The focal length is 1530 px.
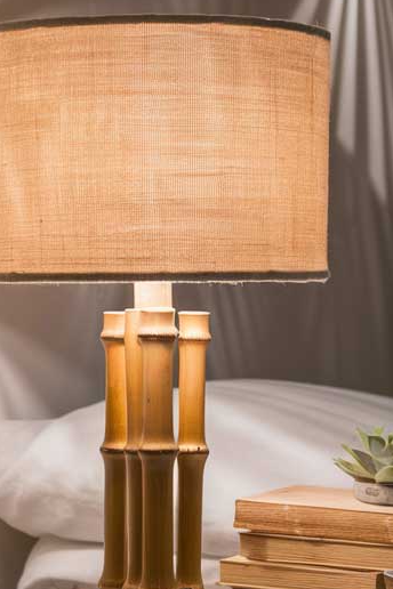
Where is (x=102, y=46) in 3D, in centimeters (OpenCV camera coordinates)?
(-7, -17, 106)

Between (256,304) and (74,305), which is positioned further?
(256,304)

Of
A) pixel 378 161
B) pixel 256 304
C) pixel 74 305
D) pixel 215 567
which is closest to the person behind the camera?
pixel 215 567

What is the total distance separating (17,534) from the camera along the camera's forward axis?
152 cm

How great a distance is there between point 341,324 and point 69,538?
1.26 meters

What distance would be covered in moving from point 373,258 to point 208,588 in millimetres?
1549

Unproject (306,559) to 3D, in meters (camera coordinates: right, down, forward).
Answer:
(0.09, 0.21, 1.20)

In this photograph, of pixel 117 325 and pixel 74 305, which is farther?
pixel 74 305

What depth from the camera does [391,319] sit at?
2949 mm

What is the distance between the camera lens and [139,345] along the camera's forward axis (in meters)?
1.14

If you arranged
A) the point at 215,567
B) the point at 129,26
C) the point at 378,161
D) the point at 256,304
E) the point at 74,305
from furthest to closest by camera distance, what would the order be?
the point at 378,161 > the point at 256,304 > the point at 74,305 > the point at 215,567 > the point at 129,26

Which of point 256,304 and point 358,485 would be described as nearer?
point 358,485

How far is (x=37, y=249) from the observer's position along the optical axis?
1.09 metres

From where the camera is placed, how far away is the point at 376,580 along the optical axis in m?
1.17

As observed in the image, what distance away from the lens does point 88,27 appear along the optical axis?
1064 mm

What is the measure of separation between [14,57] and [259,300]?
1102mm

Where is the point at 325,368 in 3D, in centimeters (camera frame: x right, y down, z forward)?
(21, 12, 248)

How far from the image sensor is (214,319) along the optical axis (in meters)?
2.00

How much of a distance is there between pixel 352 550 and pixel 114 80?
1.35ft

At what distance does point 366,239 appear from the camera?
274 cm

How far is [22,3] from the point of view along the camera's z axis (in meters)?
1.52

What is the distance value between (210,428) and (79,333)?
0.88 feet

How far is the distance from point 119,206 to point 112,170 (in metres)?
0.03
